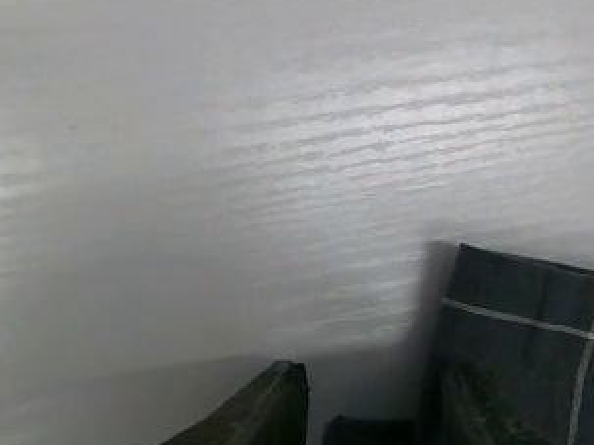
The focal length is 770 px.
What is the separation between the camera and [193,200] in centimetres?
13.4

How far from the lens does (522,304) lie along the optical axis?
0.136 metres

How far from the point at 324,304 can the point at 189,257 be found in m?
0.026

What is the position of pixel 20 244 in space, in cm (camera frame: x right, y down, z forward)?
(-4.4, 0.4, 12.8)

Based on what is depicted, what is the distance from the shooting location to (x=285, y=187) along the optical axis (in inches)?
5.40

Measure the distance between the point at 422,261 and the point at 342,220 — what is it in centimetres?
1.8

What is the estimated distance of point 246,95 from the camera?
0.134 m

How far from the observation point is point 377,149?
0.140 m

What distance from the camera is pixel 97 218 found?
13.1cm

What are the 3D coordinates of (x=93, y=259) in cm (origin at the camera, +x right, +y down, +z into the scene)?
(-3.3, 0.6, 13.1)

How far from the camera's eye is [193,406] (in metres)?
0.137

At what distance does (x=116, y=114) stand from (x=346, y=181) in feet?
0.132

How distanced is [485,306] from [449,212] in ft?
0.064

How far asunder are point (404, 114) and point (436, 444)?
0.061 m

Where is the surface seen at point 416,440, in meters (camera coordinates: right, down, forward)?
(0.023, 0.041, 0.141)

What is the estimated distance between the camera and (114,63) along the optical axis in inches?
5.09

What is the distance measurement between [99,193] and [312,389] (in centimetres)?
5.1

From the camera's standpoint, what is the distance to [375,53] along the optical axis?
0.139m
